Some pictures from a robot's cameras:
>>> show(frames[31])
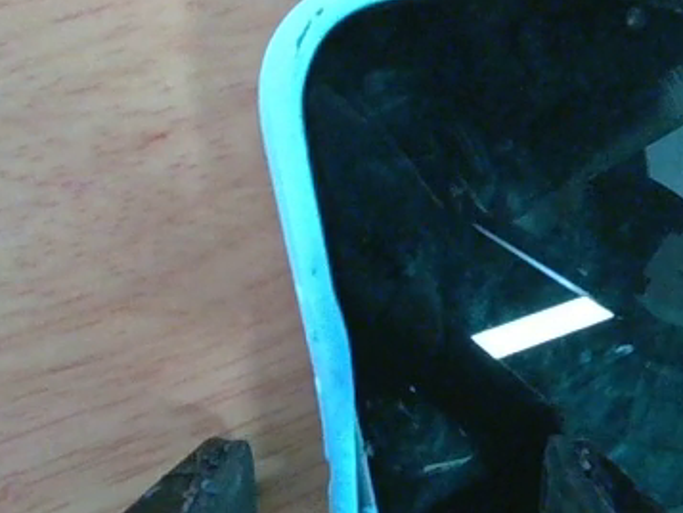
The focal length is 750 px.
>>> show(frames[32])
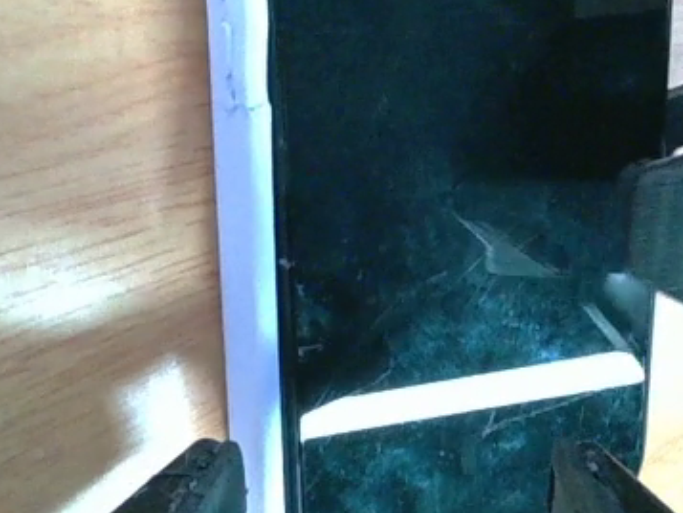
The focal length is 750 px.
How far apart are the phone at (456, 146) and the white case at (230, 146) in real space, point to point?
0.034 m
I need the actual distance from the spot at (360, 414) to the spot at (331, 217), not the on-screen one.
0.031 m
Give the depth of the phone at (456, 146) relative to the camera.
0.111 m
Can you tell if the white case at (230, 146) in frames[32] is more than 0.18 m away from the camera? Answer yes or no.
no
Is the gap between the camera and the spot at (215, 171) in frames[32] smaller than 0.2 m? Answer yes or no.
yes
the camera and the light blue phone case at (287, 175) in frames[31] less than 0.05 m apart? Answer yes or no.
no
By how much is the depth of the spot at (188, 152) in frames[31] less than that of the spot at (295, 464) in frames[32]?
0.023 m
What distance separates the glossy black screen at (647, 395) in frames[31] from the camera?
0.101 m
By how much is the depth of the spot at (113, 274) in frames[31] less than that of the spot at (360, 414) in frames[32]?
0.024 m
